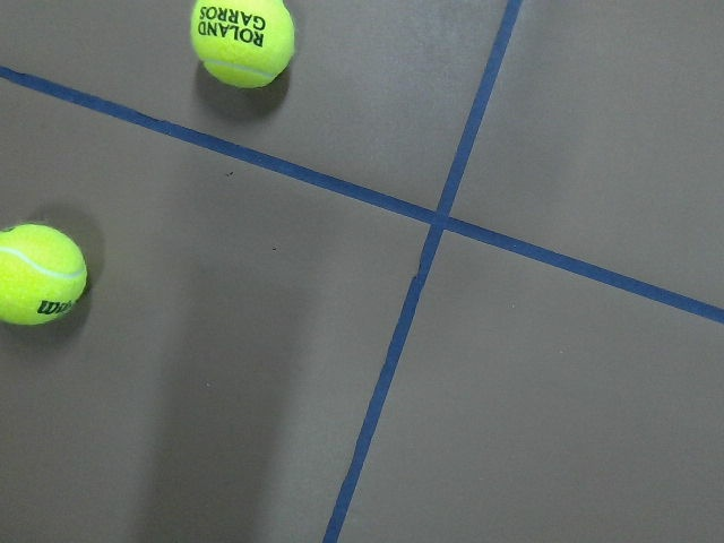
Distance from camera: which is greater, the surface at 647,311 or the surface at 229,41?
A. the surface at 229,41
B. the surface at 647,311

B.

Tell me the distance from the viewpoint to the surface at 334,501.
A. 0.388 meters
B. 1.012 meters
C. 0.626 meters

A.

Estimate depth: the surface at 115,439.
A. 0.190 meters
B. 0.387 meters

B.

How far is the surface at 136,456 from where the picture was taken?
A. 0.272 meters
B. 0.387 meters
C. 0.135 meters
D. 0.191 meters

B.

